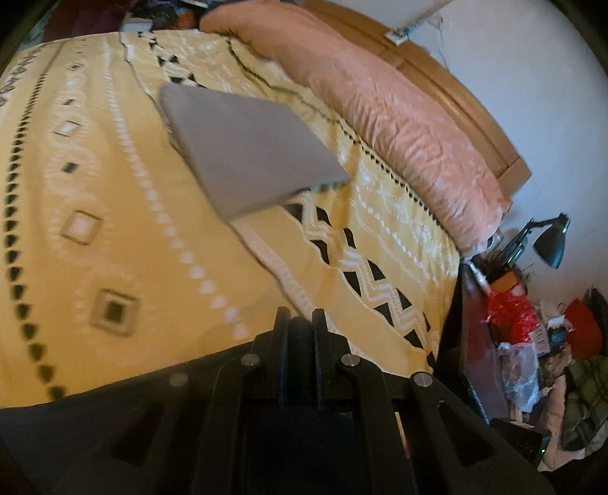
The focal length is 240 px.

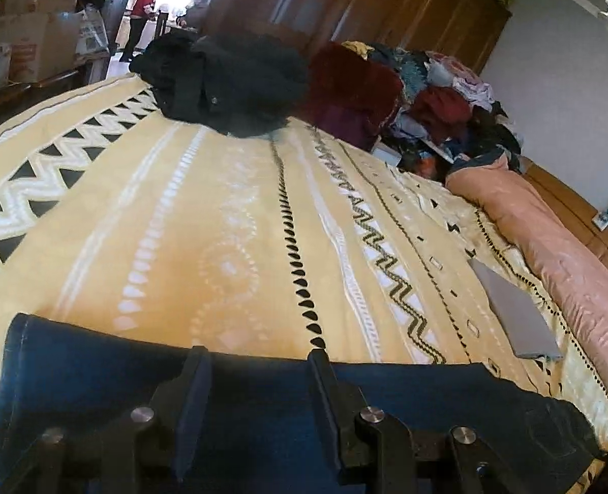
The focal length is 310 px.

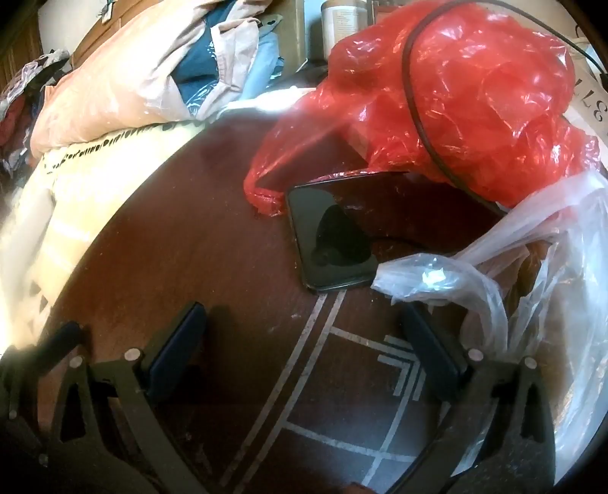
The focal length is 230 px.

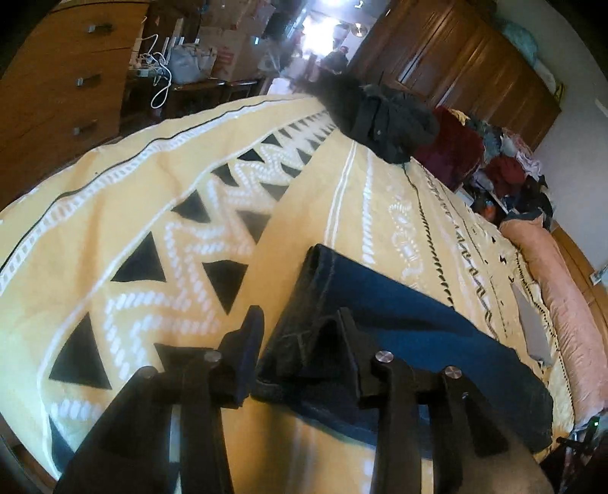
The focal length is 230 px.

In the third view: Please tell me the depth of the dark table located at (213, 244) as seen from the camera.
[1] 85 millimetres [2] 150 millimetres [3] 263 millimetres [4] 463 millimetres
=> 2
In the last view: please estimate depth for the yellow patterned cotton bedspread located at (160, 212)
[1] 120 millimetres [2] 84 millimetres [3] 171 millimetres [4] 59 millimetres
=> 3
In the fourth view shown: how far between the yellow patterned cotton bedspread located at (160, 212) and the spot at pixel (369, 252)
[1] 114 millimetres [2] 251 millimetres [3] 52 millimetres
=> 2
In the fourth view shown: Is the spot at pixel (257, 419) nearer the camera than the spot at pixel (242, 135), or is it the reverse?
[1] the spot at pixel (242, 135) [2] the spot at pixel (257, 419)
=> 2
